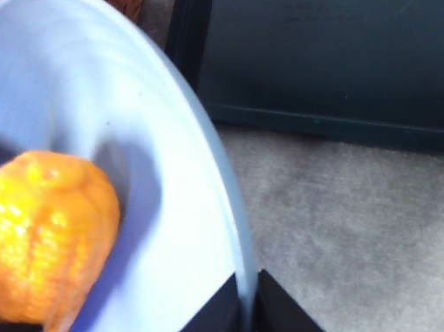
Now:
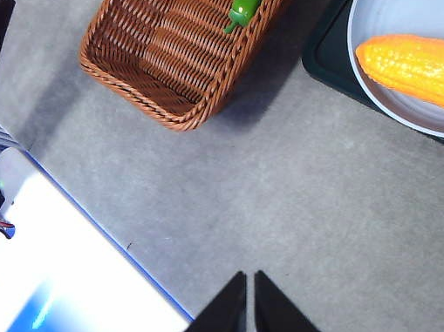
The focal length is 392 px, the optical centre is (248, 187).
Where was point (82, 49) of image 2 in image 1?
out of view
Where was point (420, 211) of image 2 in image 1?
[363, 251]
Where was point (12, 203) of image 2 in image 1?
out of view
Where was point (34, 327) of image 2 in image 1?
out of view
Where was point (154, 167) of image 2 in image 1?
hidden
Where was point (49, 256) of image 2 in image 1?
out of view
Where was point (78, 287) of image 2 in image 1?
out of view
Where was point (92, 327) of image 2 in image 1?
out of view
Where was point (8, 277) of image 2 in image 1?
out of view
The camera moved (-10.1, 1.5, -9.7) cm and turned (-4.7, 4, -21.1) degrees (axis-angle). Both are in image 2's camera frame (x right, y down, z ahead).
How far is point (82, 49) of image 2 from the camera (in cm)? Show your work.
Same point in image 1: out of view, so can't triangulate
Depth ≈ 42.2 cm
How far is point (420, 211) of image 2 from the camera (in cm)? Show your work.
Same point in image 1: (363, 251)
Lens distortion: small
Without the rotation = (363, 251) rotated by (4.7, -4, 21.1) degrees = (309, 249)
Shift in x = 309 - 420 = -111 px
Pixels from centre = 309 - 248 = 61 px
Depth = (focal length * move right - pixels from centre * move ahead) / shift = (392 * (-10.1) - 61 * (-9.7)) / (-111) = (-3959.2 - (-591.7)) / (-111) = -3367.5 / (-111) = 30.3 cm
